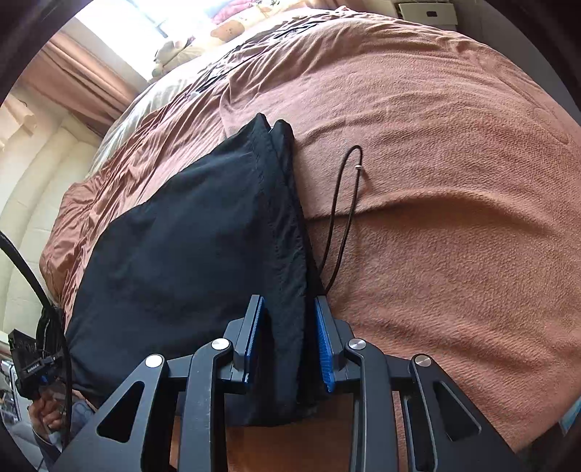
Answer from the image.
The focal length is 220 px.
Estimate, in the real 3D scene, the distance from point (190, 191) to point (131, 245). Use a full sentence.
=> In the real scene, point (190, 191) and point (131, 245) are separated by 10.5 cm, point to point.
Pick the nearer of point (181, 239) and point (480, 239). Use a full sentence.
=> Looking at point (181, 239) and point (480, 239), the camera sits closer to point (480, 239).
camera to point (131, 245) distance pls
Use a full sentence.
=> Seen from the camera, point (131, 245) lies at a depth of 22.9 cm.
